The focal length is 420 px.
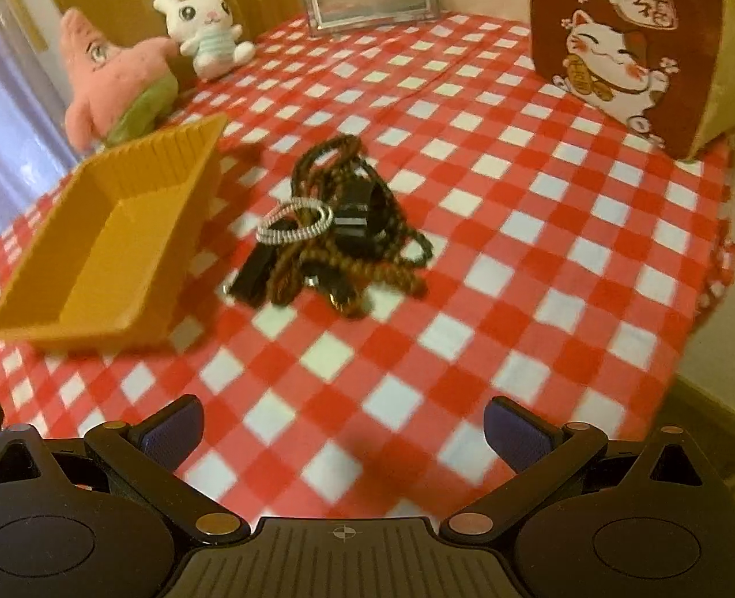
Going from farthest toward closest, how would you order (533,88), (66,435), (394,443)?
(533,88) → (66,435) → (394,443)

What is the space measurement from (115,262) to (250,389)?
0.247m

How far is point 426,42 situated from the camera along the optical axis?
557 mm

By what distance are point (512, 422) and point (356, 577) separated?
79 millimetres

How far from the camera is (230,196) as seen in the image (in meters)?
0.427

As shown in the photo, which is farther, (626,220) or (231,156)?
(231,156)

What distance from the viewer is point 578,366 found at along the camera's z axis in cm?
24.1

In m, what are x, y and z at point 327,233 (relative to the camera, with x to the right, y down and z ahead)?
(-0.031, -0.050, 0.328)

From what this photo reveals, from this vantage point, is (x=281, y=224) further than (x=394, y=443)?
Yes

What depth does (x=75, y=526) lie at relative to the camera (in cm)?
4.6

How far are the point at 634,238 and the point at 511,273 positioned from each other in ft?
0.355

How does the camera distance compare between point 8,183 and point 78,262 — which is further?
point 8,183

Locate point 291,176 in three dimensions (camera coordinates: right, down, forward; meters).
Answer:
(-0.074, -0.122, 0.412)

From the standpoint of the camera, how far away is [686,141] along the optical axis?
0.974ft

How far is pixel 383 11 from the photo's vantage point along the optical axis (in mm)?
599

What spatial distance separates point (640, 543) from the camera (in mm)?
46

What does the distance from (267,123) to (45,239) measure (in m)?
0.301

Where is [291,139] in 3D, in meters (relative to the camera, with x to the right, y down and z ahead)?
(-0.084, -0.181, 0.460)

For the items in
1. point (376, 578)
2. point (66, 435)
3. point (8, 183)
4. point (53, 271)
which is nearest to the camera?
point (376, 578)

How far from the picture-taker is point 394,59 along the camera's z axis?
1.767ft

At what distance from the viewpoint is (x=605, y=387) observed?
0.228m

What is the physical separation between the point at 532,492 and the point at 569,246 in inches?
10.61

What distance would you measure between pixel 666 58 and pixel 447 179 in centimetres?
24.5
